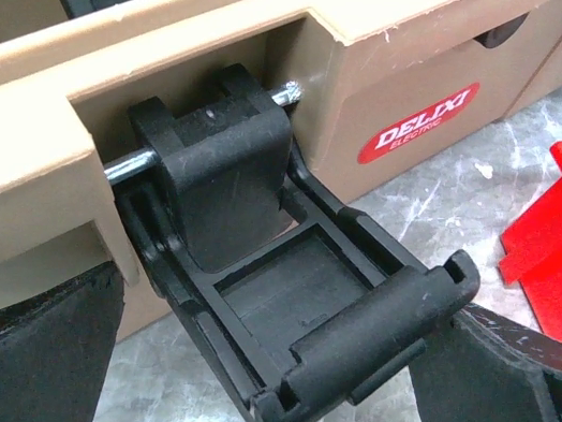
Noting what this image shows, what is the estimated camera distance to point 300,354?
77 mm

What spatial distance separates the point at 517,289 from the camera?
0.847ft

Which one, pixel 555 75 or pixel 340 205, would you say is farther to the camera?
pixel 555 75

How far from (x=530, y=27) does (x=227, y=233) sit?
0.176 m

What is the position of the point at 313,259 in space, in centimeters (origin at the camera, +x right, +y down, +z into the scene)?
(0.8, 1.2, 11.3)

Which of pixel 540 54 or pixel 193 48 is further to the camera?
pixel 540 54

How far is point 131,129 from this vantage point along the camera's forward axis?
4.15 inches

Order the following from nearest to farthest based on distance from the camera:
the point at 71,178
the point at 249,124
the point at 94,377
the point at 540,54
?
the point at 71,178 → the point at 249,124 → the point at 94,377 → the point at 540,54

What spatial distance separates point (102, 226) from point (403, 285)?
5.8 cm

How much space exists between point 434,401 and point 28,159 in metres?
0.103

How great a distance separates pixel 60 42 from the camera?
7.7 centimetres

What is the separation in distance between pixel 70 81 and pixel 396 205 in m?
0.229

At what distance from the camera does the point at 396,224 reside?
0.272 metres

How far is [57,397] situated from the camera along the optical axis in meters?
0.103

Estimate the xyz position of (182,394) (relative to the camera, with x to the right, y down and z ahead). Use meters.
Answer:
(-0.046, 0.086, 0.214)

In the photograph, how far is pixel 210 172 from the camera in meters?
0.096

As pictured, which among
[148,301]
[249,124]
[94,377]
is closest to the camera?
[249,124]

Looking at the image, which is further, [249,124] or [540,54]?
[540,54]

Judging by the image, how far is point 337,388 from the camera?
77 millimetres

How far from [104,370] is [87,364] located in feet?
0.042

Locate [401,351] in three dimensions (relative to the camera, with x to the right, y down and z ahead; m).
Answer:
(0.022, 0.026, 0.084)

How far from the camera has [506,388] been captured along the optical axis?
0.077 m

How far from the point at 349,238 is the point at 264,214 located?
2.4 centimetres
